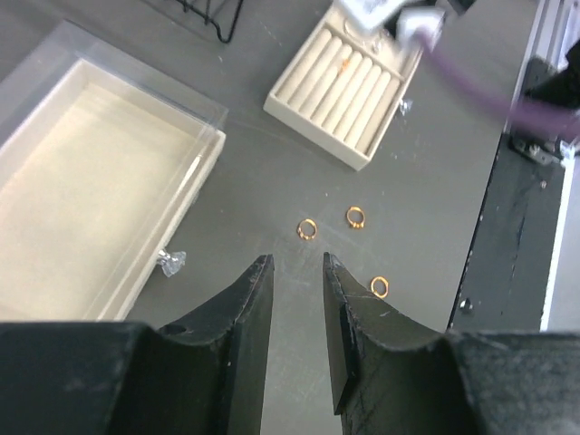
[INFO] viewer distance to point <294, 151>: 40.2 centimetres
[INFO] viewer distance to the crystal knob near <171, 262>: 27.9 centimetres
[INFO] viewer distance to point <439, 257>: 42.0 centimetres
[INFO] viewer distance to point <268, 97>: 38.1 centimetres
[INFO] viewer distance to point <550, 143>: 52.3 centimetres
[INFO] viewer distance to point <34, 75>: 25.4 centimetres
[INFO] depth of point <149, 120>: 31.4 centimetres
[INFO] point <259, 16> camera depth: 44.0 centimetres
